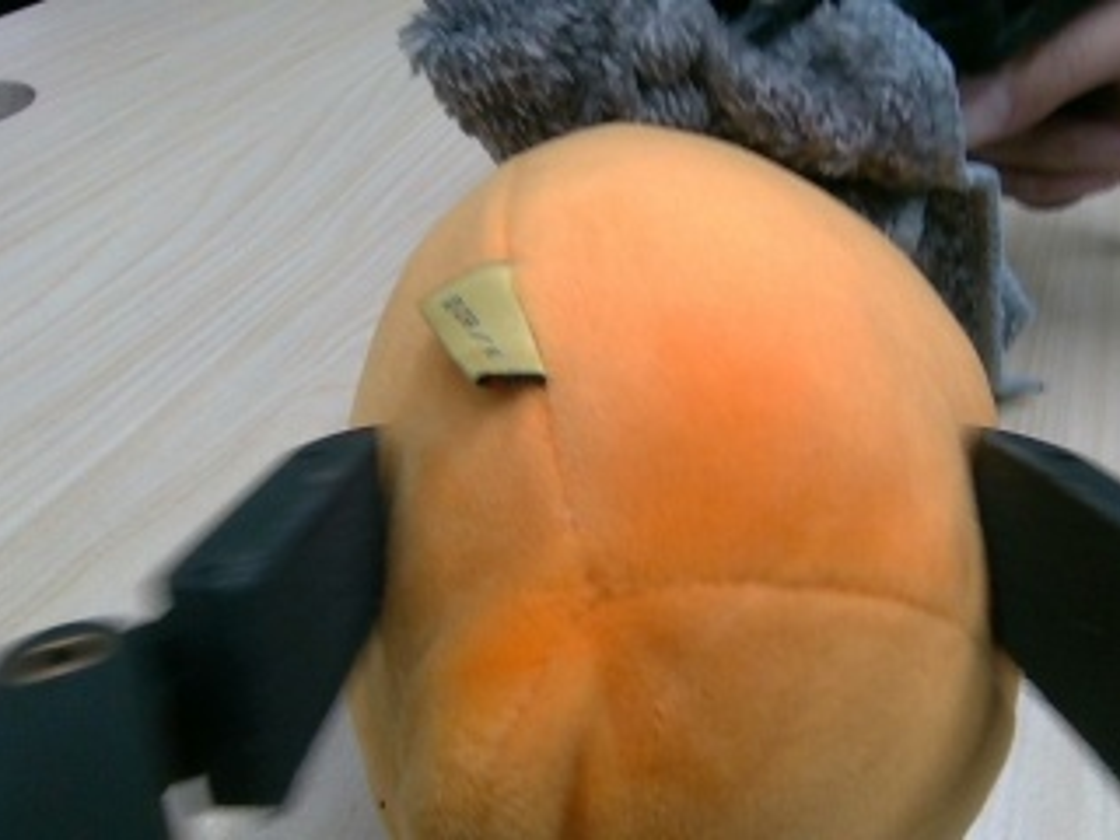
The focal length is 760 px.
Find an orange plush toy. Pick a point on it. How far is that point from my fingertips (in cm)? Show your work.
Where the fingertips would meet: at (674, 463), depth ≈ 11.2 cm
Orange plush toy: at (680, 656), depth ≈ 7.5 cm
Ahead = object depth − fingertip depth = 7.5 − 11.2 = -3.7 cm
Right of the fingertips ≈ -0.3 cm
Down from the fingertips ≈ 1.7 cm
Distance = √(ahead² + right² + down²) = √((-3.7)² + (-0.3)² + 1.7²) = 4.1 cm
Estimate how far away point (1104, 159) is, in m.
0.198
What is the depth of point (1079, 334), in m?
0.254
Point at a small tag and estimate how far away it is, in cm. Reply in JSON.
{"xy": [474, 309], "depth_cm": 8.4}
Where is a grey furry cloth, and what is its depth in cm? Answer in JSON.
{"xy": [834, 96], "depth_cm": 14.1}
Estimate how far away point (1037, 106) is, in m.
0.172
